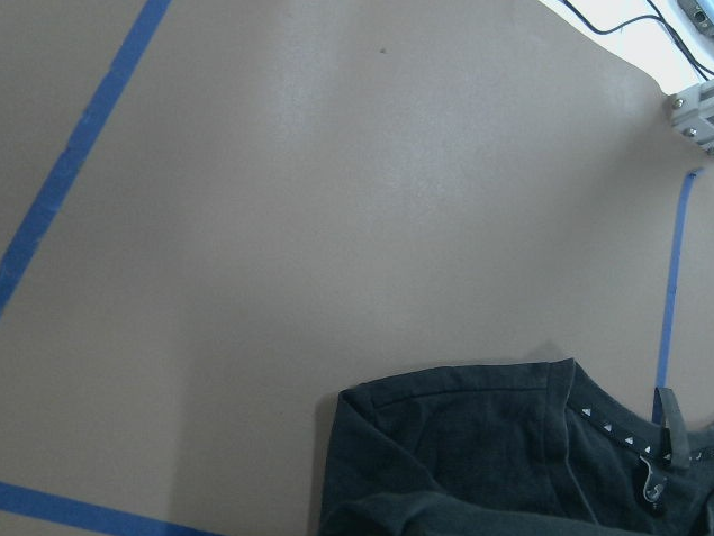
Between the spot at (244, 283) and the spot at (600, 34), the lens is nearest to the spot at (244, 283).
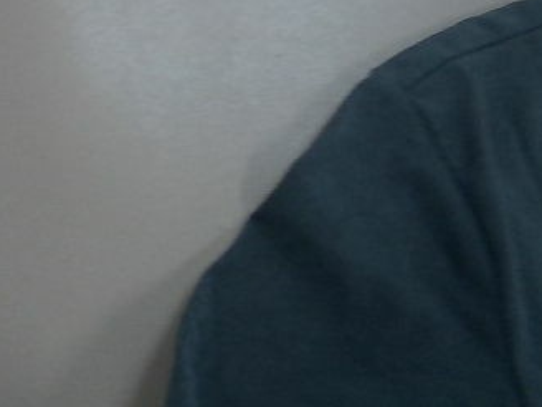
Between the spot at (306, 17) and the spot at (55, 248), the lens is nearest to the spot at (55, 248).
